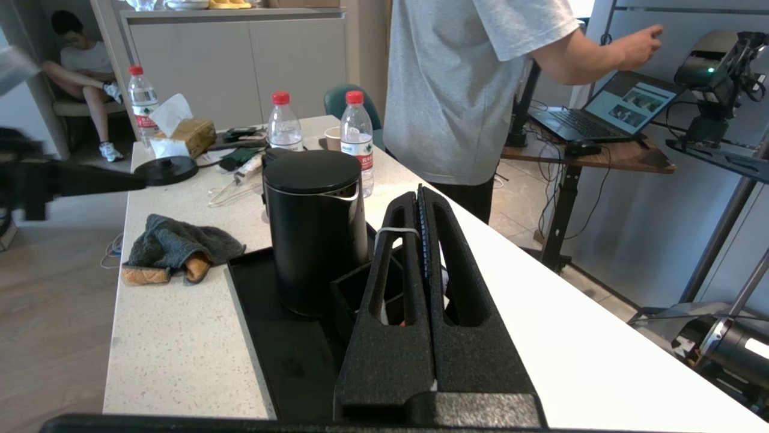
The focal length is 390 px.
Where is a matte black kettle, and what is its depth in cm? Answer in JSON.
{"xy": [315, 228], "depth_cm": 45.1}
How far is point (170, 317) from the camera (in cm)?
52.1
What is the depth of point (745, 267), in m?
1.182
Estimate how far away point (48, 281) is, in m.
1.930
